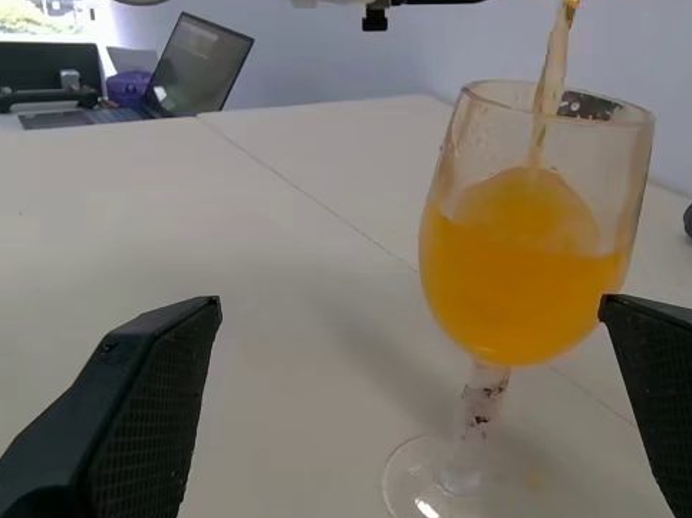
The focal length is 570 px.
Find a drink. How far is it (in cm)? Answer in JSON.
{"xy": [513, 264], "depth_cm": 17.0}
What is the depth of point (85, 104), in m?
1.200
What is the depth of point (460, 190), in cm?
17.6
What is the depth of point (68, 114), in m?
1.123
